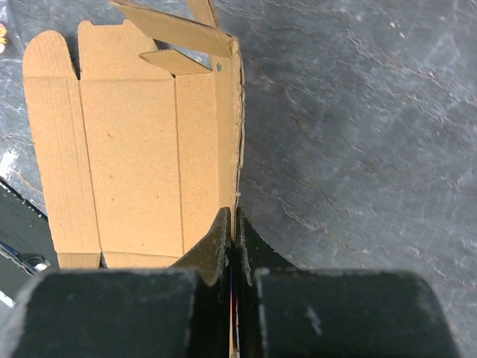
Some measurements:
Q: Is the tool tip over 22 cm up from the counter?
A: no
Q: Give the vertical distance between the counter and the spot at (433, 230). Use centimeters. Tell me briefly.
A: Its height is 0.0 cm.
